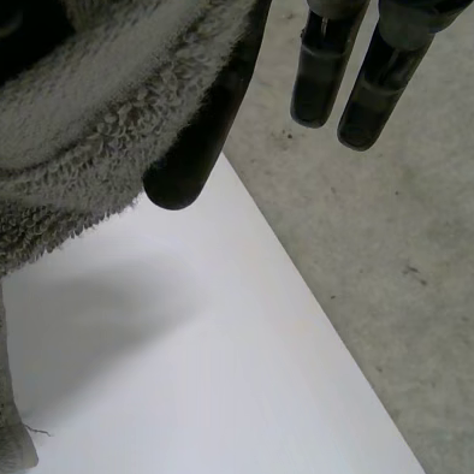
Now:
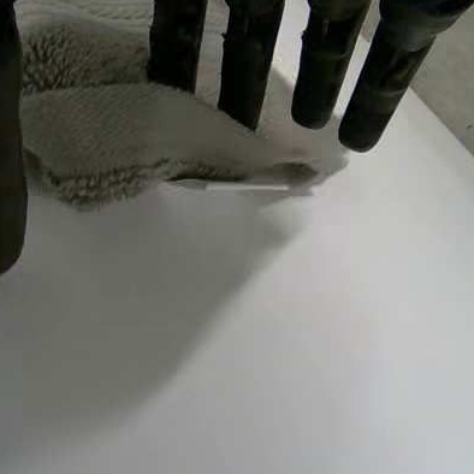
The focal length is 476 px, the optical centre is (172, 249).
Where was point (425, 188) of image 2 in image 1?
[250, 399]
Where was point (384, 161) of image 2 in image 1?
[200, 371]
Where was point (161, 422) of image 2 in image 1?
out of view
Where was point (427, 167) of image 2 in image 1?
[266, 362]
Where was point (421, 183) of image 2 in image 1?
[247, 393]
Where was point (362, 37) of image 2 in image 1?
[243, 187]
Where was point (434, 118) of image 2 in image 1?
[300, 284]
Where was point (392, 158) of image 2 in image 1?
[216, 361]
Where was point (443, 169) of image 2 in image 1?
[288, 358]
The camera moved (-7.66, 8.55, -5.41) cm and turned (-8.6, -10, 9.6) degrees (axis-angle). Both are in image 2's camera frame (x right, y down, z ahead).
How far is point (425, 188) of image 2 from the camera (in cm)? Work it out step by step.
Match in image 1: (250, 399)
Lens distortion: small
With the camera's turn undone = (250, 399) rotated by (8.6, 10, -9.6) degrees = (353, 307)
Shift in y = 307 - 188 = 119 px
Pixels from centre = 307 - 249 = 58 px
Depth = (focal length * move down - pixels from centre * move ahead) / shift = (476 * 8.55 - 58 * (-5.41)) / 119 = (4069.8 - (-313.78)) / 119 = 4383.58 / 119 = 36.8 cm
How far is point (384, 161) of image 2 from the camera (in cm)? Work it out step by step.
Match in image 1: (200, 371)
Lens distortion: small
With the camera's turn undone = (200, 371) rotated by (8.6, 10, -9.6) degrees = (297, 286)
Shift in y = 286 - 161 = 125 px
Pixels from centre = 286 - 249 = 37 px
Depth = (focal length * move down - pixels from centre * move ahead) / shift = (476 * 8.55 - 37 * (-5.41)) / 125 = (4069.8 - (-200.17)) / 125 = 4269.97 / 125 = 34.2 cm
